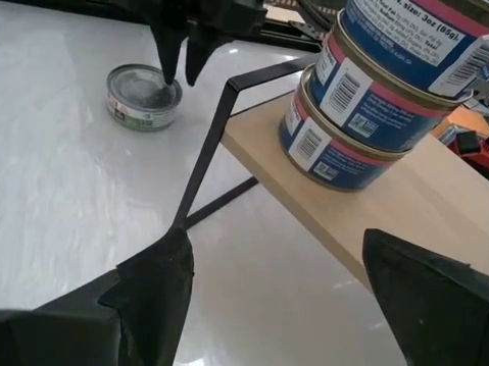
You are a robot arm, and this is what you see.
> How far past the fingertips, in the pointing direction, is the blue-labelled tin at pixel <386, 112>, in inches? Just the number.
3.1
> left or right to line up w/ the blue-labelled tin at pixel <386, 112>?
right
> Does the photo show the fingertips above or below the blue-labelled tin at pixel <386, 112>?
below
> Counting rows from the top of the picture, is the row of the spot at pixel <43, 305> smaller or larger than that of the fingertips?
larger
